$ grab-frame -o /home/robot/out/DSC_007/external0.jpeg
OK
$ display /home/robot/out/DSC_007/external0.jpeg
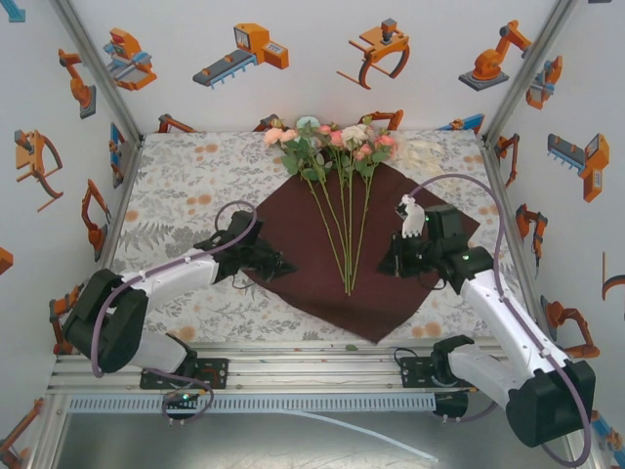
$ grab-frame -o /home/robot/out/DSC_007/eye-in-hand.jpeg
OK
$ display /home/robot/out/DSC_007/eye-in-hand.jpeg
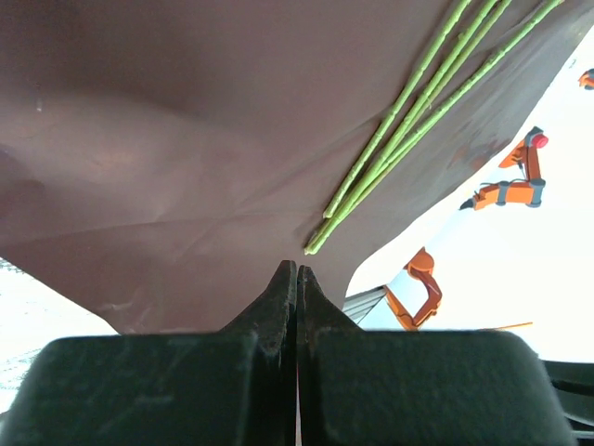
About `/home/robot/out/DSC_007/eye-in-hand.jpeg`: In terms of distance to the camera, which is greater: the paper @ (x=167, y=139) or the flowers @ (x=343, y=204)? the flowers
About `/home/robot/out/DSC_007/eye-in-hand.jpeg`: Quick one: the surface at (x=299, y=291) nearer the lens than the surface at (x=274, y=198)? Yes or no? yes
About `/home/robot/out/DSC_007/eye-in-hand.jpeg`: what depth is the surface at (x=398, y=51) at 19.7 centimetres
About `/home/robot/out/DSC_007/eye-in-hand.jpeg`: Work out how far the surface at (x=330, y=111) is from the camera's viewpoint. 19.5 centimetres
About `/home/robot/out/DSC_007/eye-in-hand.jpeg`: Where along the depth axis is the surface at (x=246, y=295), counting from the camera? 29.5 centimetres
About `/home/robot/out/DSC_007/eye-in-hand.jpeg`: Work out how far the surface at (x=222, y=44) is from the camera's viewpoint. 12.6 centimetres
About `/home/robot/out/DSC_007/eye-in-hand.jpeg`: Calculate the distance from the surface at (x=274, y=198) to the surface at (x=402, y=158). 14.5 centimetres
